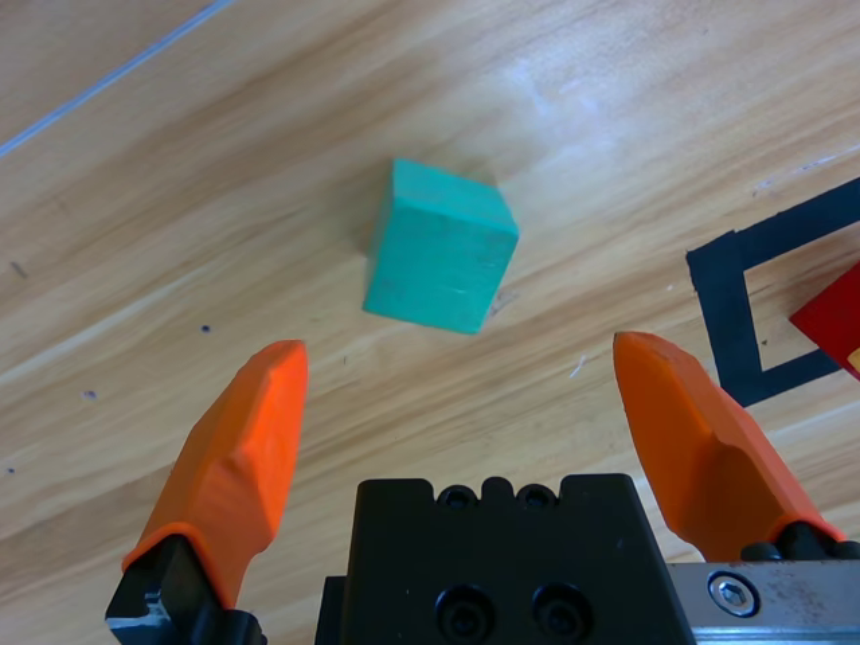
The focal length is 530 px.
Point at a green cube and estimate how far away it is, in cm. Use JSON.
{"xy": [441, 246], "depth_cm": 16.1}
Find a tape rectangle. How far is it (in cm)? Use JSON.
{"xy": [741, 303], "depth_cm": 22.9}
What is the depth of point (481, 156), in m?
0.187
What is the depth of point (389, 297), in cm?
16.9
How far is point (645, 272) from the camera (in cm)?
21.7
